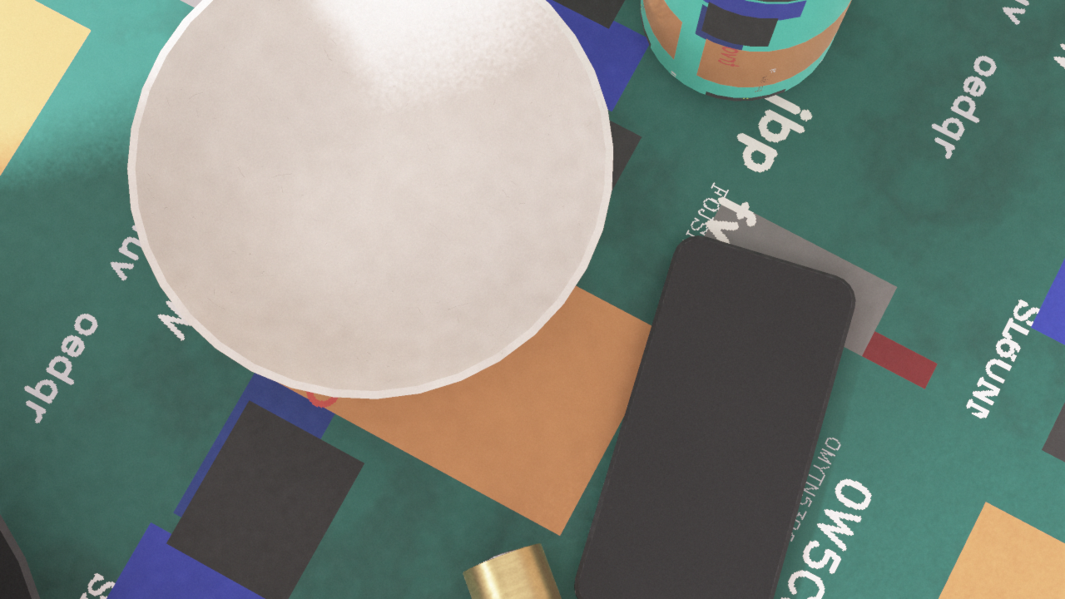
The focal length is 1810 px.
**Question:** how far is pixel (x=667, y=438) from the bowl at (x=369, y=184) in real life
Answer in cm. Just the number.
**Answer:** 16.4

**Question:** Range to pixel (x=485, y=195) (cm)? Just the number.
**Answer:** 75.7

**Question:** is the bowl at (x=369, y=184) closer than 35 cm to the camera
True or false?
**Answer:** False.

